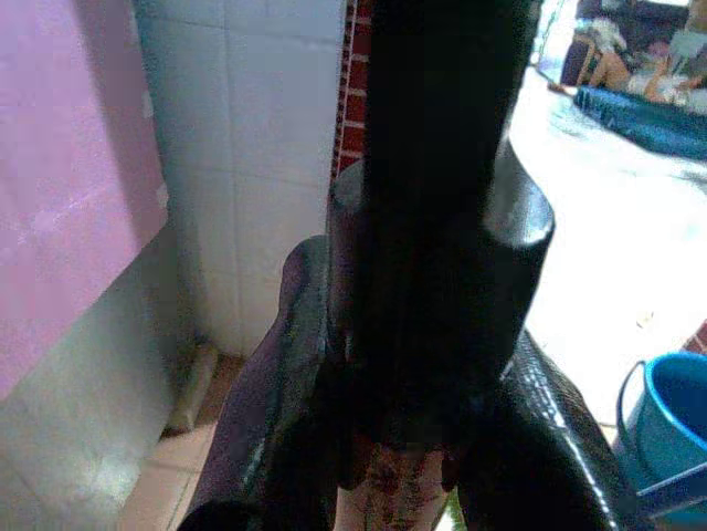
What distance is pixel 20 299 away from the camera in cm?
43.3

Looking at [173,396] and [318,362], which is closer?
[318,362]

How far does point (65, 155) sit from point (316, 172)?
40.3 cm

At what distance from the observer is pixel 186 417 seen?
0.925 m

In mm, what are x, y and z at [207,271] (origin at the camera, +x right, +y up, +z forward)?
(-326, -17, 973)

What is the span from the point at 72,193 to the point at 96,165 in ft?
0.172

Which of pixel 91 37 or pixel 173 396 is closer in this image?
pixel 91 37

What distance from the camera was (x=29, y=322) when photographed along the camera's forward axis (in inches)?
17.58

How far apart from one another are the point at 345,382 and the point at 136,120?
2.101 feet

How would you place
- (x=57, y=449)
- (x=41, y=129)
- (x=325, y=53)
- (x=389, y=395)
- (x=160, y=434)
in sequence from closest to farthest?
(x=389, y=395) < (x=41, y=129) < (x=57, y=449) < (x=325, y=53) < (x=160, y=434)

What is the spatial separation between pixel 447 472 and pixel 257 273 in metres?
0.913

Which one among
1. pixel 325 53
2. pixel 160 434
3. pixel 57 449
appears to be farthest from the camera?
pixel 160 434

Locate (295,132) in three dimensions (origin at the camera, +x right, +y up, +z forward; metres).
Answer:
(-0.106, 0.221, 0.761)

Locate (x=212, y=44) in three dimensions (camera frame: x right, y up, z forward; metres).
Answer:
(-0.226, 0.339, 0.699)

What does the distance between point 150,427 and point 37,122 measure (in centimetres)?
58.5

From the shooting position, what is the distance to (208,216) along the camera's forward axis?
0.890 metres

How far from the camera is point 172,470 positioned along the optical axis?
0.878 meters

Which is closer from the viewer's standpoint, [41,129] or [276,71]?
[41,129]

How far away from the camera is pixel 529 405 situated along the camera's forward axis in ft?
0.193

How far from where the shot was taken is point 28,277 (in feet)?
1.442

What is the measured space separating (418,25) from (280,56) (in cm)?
71.5

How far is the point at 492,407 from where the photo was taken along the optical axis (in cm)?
6.2

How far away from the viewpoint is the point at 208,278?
3.224 feet
